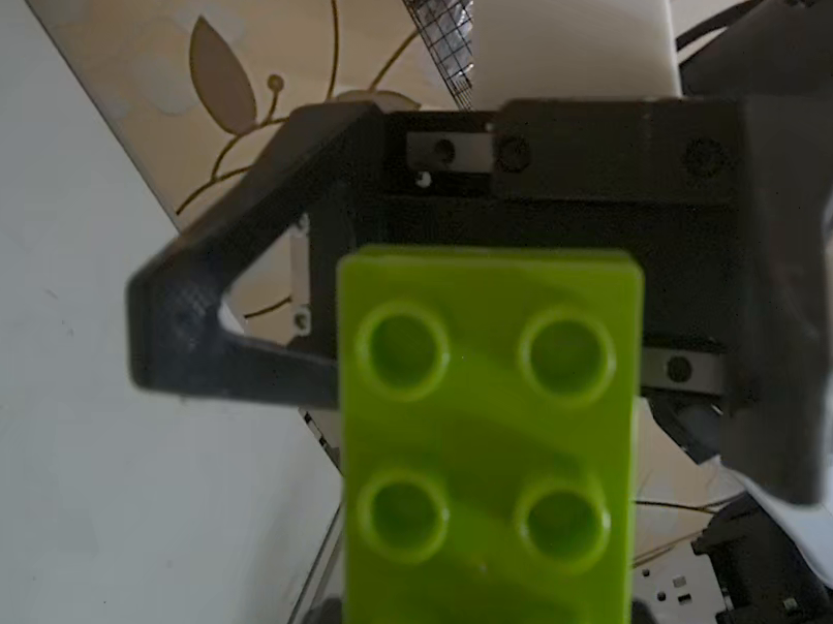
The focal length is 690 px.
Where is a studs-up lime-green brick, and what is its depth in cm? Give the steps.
Location: (491, 342)
Opposite edges: (346, 551), (629, 558)
Size in pixels = √((629 - 346)² + (558 - 551)²) = 283 px
Real size ≈ 3.0 cm
Distance from the camera = focal length × real size / size in pixels = 690 × 3.0 / 283 = 7.3 cm
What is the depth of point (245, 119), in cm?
70.3
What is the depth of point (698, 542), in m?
0.478
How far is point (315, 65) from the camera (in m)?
0.682
